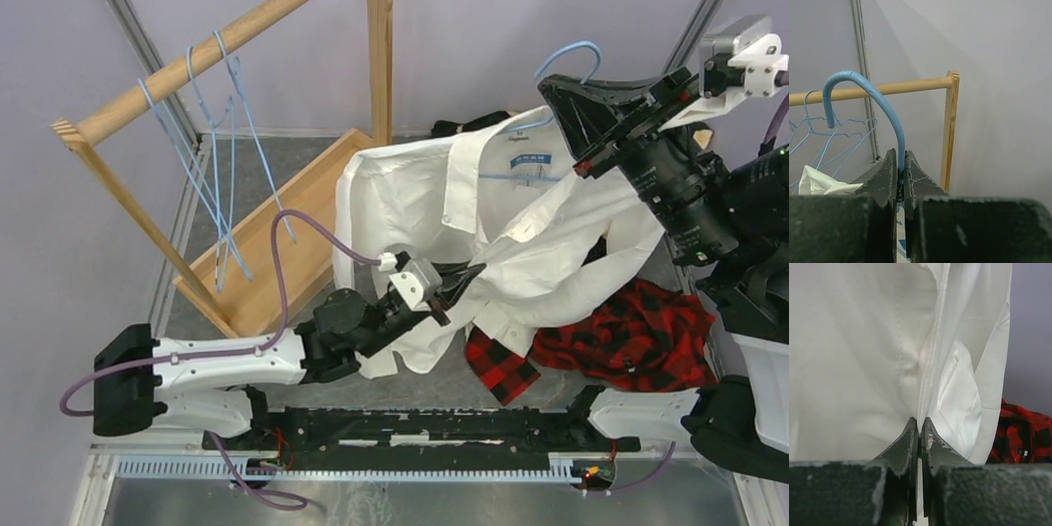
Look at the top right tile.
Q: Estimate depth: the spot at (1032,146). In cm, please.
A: About 67.5 cm.
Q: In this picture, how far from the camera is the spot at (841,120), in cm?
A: About 97.6 cm.
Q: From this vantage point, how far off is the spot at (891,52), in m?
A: About 0.872 m.
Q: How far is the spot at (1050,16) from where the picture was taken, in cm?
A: About 52.7 cm.
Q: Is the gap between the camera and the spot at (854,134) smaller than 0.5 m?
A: No.
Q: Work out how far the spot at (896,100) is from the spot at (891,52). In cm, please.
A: About 20.7 cm.
